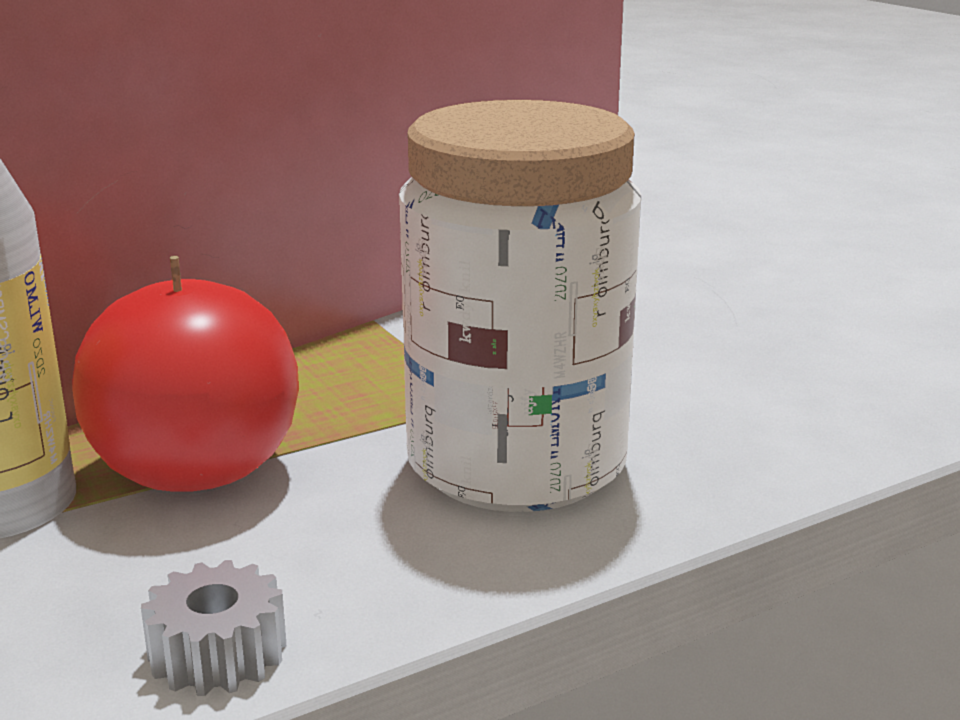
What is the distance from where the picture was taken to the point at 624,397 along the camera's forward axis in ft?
1.216

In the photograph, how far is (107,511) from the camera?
0.372m

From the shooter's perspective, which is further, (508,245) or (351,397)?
(351,397)

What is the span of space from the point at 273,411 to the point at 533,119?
113 mm

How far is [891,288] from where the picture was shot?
1.772 feet

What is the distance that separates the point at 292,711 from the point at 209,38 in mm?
230

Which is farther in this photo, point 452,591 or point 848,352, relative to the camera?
point 848,352

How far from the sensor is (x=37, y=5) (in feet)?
1.216

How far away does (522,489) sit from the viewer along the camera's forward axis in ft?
1.185

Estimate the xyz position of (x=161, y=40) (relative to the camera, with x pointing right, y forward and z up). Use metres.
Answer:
(-0.103, 0.402, 0.103)

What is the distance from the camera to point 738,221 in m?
0.625

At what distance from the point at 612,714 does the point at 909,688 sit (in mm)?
375

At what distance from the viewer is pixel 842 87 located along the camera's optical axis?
0.914m

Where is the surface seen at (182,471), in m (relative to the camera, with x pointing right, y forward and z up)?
(-0.085, 0.356, -0.032)

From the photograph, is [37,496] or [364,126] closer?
[37,496]

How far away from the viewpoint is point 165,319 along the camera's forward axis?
1.157 ft

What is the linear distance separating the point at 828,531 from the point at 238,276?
0.223 metres
